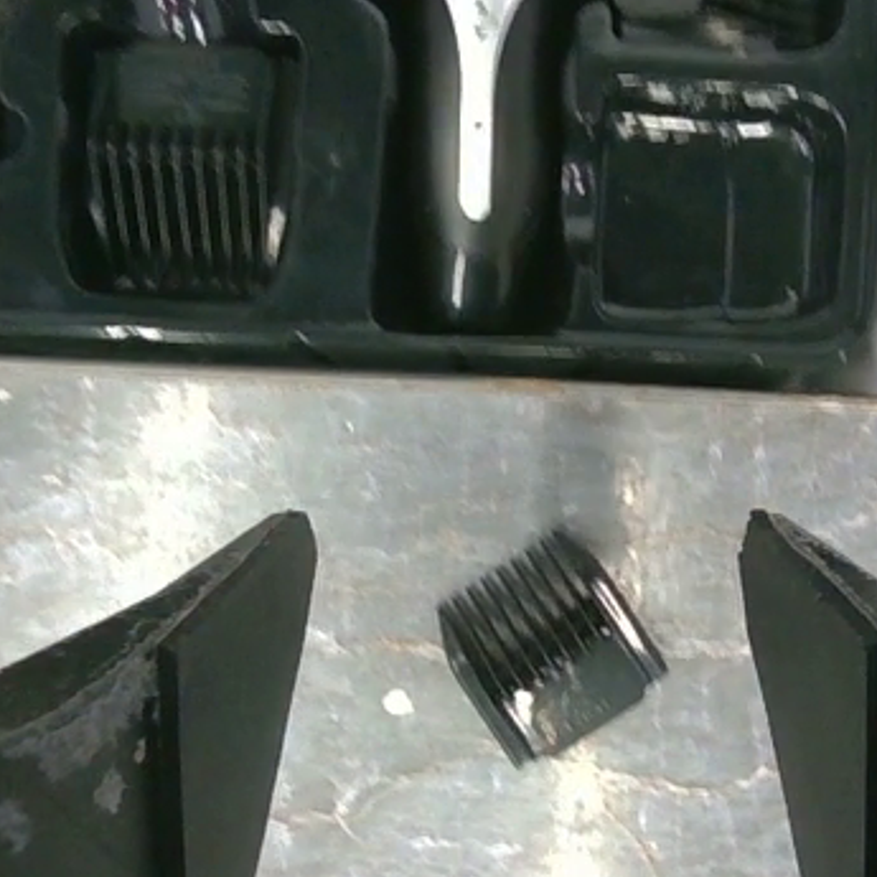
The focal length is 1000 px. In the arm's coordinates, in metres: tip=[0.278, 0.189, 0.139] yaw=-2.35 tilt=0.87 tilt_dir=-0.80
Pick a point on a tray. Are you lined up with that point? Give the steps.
Tray: pixel (344, 331)
Going straight down, the gripper lands at: (519, 477)
Gap right in the image ≈ -0.038 m
Gap up in the image ≈ 0.036 m
Image right, in the arm's axes = (cos(yaw), sin(yaw)) = (cos(-2.35), sin(-2.35)) = (-0.703, -0.711)
Image up, in the arm's axes = (-sin(yaw), cos(yaw)) = (0.711, -0.703)
Move = gap right × image right + gap up × image up = -0.038 × (-0.703, -0.711) + 0.036 × (0.711, -0.703) = (0.052, 0.002) m
Goal = tip + move = (0.278, 0.189) + (0.052, 0.002) = (0.330, 0.191) m
Length of the move = √(0.052² + 0.002²) = 0.052 m
Lined up (within 0.02 m)? 0.052 ≥ 0.02, so no
